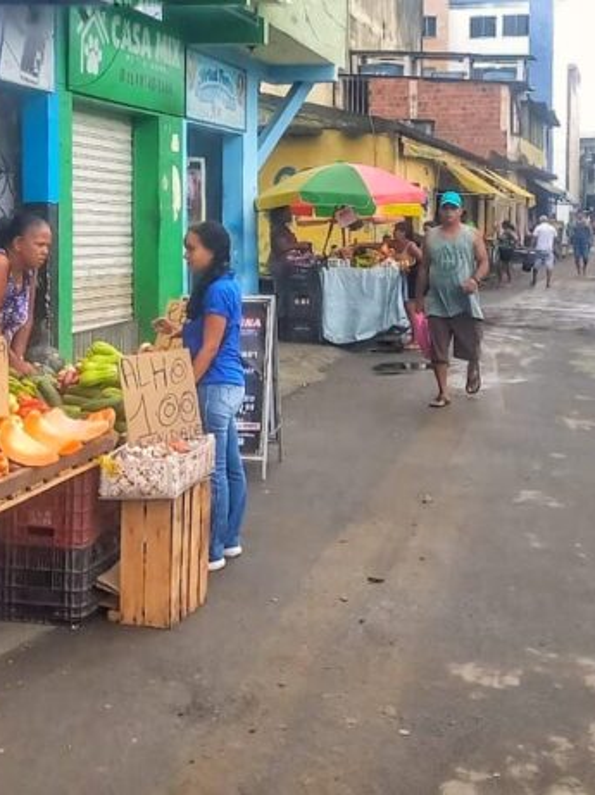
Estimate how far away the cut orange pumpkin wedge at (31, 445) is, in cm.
585.9
